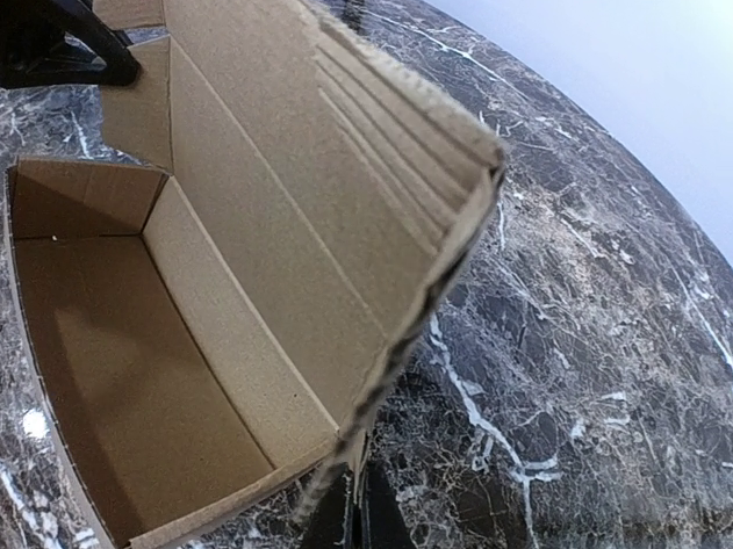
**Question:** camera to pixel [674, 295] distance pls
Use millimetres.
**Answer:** 277 mm.

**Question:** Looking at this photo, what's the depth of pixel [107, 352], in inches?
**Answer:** About 6.4 in.

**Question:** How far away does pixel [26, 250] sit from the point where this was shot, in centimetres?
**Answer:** That's 16.0 cm.

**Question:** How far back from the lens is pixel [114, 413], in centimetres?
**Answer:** The camera is 14.5 cm from pixel [114, 413].

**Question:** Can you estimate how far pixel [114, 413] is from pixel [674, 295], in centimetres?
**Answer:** I get 40.6 cm.

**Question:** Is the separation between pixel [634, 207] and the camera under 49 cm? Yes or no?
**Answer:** Yes

